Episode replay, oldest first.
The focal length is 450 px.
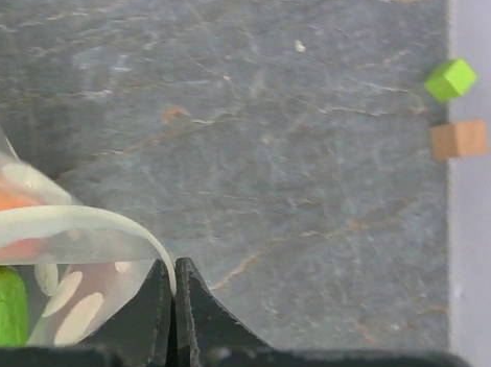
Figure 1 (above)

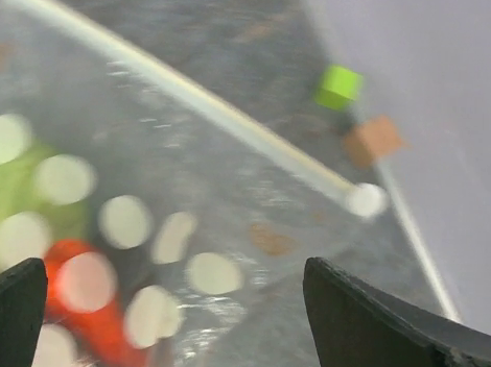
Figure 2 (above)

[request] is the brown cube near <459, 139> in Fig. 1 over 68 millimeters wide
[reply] Nope
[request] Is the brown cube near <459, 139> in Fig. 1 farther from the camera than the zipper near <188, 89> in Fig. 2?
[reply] Yep
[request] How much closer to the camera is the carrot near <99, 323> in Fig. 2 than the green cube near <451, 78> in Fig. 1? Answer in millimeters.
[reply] 157 millimeters
